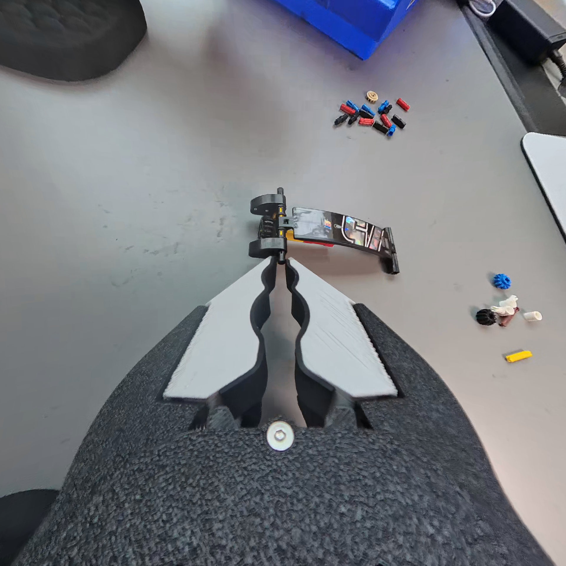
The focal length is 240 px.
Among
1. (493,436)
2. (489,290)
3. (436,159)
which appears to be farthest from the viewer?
(436,159)

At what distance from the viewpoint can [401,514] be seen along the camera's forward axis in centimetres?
4.1

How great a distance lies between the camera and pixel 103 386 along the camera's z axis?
0.128 metres

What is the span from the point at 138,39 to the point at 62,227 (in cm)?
18.2

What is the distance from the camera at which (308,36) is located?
0.861 ft

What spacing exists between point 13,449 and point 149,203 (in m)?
0.148

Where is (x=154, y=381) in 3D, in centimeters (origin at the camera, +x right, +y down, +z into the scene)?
(-3.6, 2.8, 6.7)

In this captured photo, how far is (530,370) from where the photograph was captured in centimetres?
19.1

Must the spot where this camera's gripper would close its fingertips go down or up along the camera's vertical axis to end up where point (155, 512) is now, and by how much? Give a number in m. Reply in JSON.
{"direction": "down", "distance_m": 0.054}

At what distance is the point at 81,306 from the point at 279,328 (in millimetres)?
117

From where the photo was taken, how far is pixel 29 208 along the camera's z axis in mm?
147

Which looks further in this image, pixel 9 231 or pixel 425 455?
pixel 9 231

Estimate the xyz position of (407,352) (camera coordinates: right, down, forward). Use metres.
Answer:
(0.040, 0.022, 0.076)

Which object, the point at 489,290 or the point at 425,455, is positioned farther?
the point at 489,290

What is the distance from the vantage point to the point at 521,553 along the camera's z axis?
4.0 centimetres

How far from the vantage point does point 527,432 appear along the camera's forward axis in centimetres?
17.4

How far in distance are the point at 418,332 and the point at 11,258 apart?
26.7cm

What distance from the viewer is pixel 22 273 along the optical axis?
0.444ft

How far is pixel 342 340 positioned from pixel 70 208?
0.185 m

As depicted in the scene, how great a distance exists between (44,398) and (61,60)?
227 mm

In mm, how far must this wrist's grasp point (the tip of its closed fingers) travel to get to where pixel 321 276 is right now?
39

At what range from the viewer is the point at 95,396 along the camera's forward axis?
0.125m

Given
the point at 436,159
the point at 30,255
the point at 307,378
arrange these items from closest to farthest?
the point at 307,378
the point at 30,255
the point at 436,159

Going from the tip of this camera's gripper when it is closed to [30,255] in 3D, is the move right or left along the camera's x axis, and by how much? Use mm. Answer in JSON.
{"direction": "left", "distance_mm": 148}

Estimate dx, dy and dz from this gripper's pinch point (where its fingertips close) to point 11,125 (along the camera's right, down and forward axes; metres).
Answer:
(-0.183, -0.092, 0.007)

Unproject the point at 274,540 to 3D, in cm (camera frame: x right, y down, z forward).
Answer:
(-0.1, 4.2, 3.9)

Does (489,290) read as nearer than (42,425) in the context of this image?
No
